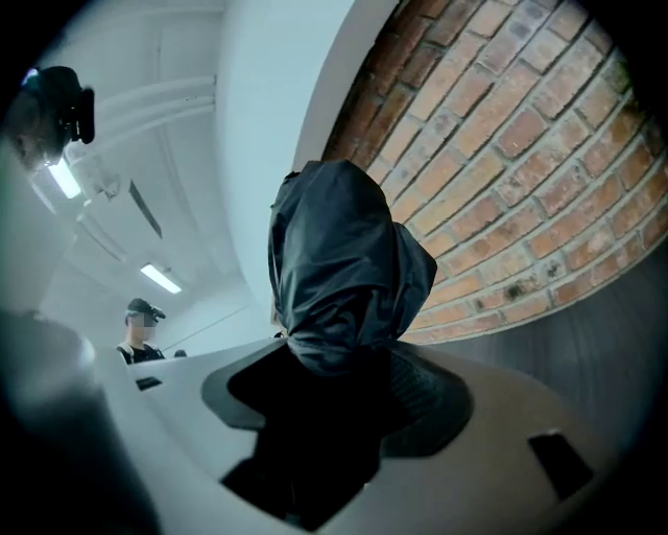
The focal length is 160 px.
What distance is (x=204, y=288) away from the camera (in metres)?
3.324

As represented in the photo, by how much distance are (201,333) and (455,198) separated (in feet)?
15.167

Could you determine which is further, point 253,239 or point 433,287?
point 253,239

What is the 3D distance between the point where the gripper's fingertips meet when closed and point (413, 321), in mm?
477

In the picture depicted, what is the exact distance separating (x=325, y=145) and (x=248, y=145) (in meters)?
0.446

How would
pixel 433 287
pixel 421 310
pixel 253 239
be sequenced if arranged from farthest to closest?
pixel 253 239 > pixel 421 310 > pixel 433 287

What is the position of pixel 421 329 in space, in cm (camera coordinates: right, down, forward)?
(29.0, 21.9, 46.2)

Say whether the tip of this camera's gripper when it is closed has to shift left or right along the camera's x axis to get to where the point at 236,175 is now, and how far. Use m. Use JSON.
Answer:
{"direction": "left", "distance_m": 0.642}

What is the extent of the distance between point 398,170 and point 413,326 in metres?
0.475

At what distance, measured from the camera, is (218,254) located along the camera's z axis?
2.911 meters

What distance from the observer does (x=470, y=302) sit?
1.021 ft

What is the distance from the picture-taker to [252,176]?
0.669m

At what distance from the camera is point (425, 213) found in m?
0.327

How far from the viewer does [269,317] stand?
10.200ft

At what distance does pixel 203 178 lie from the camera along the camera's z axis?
1487 mm

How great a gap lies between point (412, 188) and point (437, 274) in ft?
0.720

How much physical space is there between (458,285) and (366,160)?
0.399m

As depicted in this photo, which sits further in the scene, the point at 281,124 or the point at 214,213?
the point at 214,213

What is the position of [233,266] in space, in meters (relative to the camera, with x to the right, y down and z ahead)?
(-2.598, 0.081, 3.678)

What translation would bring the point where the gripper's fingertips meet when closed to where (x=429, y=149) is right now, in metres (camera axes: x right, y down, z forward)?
(0.207, -0.291, 0.149)

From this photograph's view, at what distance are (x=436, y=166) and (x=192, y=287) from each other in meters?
4.842

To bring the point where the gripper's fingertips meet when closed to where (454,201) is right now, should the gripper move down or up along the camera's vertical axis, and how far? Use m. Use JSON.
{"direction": "up", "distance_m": 0.183}

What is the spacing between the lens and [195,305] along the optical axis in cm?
308.7

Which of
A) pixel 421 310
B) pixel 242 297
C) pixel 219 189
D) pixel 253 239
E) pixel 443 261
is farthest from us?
pixel 242 297

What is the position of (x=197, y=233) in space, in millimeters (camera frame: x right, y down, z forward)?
(-2263, -505, 2122)

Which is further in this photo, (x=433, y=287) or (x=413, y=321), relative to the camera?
(x=413, y=321)

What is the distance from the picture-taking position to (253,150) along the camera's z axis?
558 mm
